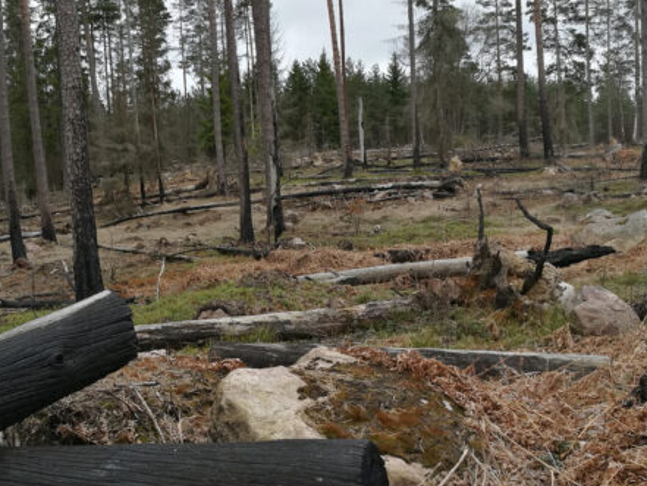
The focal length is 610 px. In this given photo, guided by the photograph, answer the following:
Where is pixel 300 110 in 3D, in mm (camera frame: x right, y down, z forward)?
(-2032, -10905, 50994)

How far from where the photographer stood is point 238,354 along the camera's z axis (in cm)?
557

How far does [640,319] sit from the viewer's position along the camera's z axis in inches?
287

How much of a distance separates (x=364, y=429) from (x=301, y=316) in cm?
436

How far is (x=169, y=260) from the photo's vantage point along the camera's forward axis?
51.6 feet

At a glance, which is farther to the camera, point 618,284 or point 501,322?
point 618,284

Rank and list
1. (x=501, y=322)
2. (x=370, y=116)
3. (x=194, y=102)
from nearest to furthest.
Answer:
(x=501, y=322)
(x=194, y=102)
(x=370, y=116)

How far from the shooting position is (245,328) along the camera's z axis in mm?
7476

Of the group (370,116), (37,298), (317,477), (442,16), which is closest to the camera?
(317,477)

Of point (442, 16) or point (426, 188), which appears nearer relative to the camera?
point (426, 188)

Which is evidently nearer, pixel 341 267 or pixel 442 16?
pixel 341 267

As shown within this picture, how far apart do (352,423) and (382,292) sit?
22.3 ft

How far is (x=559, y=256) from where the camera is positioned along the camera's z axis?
34.9 feet

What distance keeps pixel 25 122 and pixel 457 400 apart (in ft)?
135

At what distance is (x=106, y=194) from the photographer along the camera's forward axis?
25.6 meters

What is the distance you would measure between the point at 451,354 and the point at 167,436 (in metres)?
2.96

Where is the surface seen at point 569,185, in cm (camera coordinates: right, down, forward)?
(882, -204, 2294)

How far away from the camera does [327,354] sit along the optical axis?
182 inches

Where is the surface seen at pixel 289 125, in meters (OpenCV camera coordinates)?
(-2.84, -9.57, 50.25)

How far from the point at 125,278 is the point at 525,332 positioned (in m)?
9.60

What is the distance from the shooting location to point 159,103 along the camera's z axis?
30771 millimetres

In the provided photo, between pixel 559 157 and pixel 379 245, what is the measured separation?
810 inches

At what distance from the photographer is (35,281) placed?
1468 centimetres
